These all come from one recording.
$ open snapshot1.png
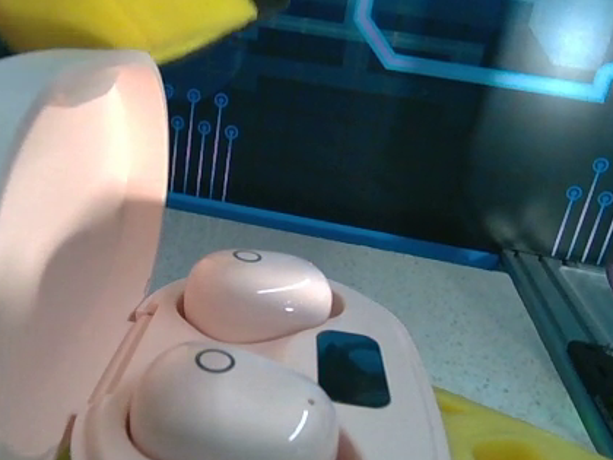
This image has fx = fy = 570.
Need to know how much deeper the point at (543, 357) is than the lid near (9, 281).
~0.471 meters

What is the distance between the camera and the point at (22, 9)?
~0.072 meters

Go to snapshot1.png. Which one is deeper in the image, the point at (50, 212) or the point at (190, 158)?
The point at (190, 158)

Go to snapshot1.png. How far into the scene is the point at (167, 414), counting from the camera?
~0.053 meters

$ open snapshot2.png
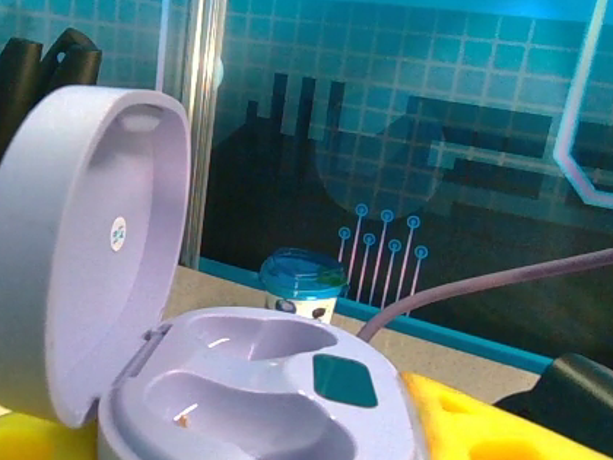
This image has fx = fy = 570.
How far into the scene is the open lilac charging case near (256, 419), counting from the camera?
~0.070 meters

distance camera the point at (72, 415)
~0.062 meters

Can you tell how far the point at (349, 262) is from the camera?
~0.840 meters

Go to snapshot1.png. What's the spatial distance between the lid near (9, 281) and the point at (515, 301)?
~0.618 meters

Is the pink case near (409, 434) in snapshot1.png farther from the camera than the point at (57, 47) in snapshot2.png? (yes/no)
No

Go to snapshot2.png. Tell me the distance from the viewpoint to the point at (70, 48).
~0.341 meters

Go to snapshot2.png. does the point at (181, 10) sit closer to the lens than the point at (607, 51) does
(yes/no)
No

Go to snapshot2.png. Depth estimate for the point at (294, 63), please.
~0.801 meters

